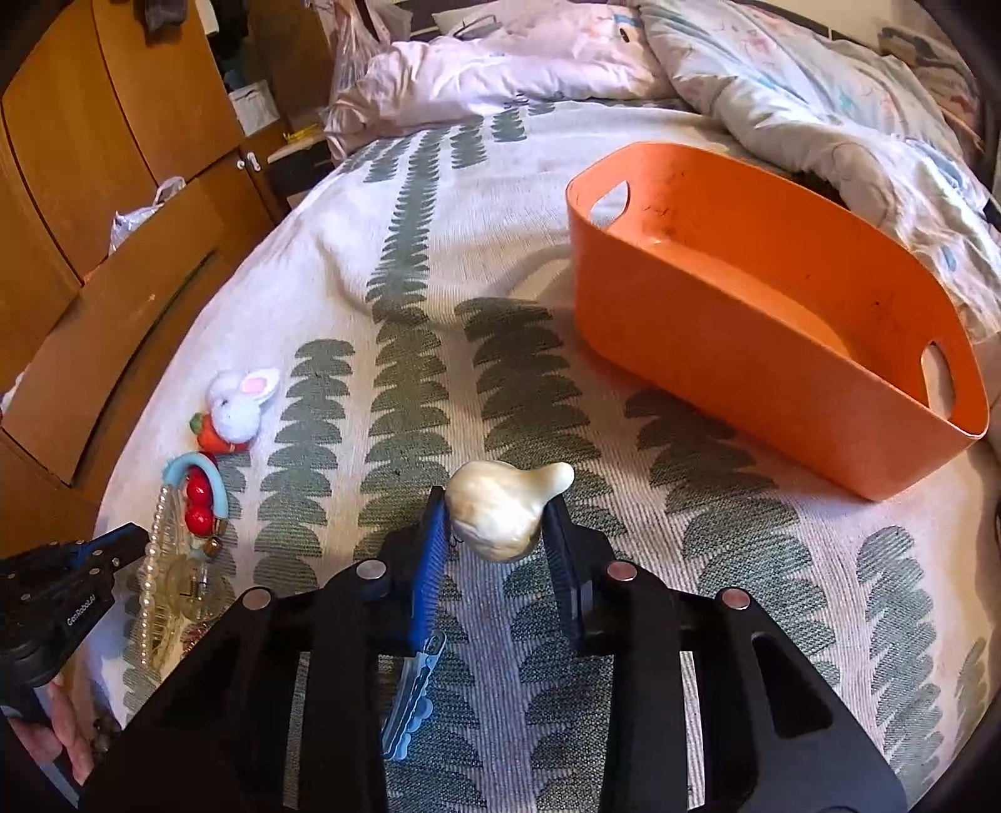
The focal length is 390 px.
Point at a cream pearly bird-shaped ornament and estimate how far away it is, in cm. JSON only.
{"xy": [501, 523], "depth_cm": 10.8}
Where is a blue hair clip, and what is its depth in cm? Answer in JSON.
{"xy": [413, 701], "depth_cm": 10.0}
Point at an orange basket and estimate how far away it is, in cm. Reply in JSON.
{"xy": [782, 351], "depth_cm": 8.7}
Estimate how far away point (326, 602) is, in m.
0.066
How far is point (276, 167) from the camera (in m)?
1.092
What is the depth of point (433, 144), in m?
0.493
